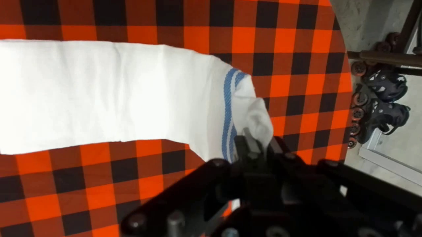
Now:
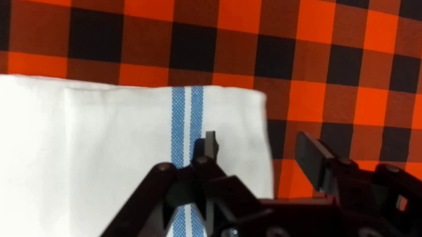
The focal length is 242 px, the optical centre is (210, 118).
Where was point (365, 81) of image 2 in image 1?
[238, 24]
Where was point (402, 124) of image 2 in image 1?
[267, 51]
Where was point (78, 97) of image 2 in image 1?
[38, 52]
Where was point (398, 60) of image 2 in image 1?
[261, 6]
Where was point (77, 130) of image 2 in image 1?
[42, 73]
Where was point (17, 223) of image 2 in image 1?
[19, 131]
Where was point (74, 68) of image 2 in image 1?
[30, 32]
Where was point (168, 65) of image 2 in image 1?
[94, 24]
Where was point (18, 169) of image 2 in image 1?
[10, 99]
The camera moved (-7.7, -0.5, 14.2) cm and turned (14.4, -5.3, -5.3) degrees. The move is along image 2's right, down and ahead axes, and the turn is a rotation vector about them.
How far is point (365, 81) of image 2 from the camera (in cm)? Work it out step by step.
In image 1: (238, 24)
Lens distortion: small
Corrected for the turn = (238, 24) rotated by (-14.4, 5.3, 5.3) degrees = (264, 92)
Parallax in x = 264 - 365 = -101 px
Pixels from centre = 264 - 210 = 54 px
Depth = (focal length * move right - pixels from centre * move ahead) / parallax = (242 * (-7.7) - 54 * 14.2) / (-101) = (-1863.4 - 766.8) / (-101) = -2630.2 / (-101) = 26.0 cm
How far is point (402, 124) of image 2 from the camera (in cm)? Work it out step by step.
In image 1: (267, 51)
Lens distortion: small
Corrected for the turn = (267, 51) rotated by (-14.4, 5.3, 5.3) degrees = (292, 119)
Parallax in x = 292 - 402 = -110 px
Pixels from centre = 292 - 210 = 82 px
Depth = (focal length * move right - pixels from centre * move ahead) / parallax = (242 * (-7.7) - 82 * 14.2) / (-110) = (-1863.4 - 1164.4) / (-110) = -3027.8 / (-110) = 27.5 cm
